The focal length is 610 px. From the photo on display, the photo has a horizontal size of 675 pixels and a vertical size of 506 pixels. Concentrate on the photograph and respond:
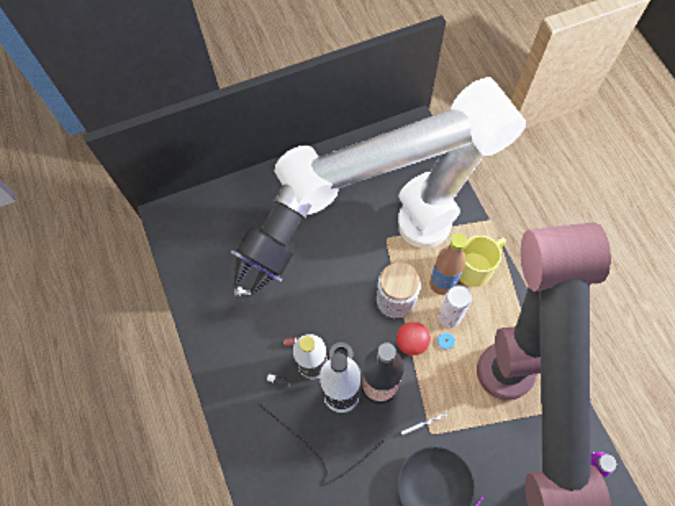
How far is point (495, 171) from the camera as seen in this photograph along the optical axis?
2.42 metres

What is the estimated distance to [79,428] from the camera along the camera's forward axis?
204.7 centimetres

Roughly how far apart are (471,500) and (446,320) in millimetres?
369

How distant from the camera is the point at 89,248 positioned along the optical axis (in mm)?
2320

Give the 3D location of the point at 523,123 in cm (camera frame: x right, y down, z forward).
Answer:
(33.9, -23.4, 111.1)

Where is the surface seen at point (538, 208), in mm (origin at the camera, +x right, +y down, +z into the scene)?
(778, -169, 2343)

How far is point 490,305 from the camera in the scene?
1358mm

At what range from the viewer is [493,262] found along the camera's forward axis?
1.36 metres

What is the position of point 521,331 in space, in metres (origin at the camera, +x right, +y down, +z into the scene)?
(0.322, 0.138, 1.046)

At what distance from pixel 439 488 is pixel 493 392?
0.745 feet

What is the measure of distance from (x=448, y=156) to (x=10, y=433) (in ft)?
5.80

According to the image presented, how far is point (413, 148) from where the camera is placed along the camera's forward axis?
1.15m

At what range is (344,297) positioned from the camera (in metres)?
1.38

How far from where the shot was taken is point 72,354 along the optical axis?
215.2 centimetres

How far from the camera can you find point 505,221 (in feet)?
7.62
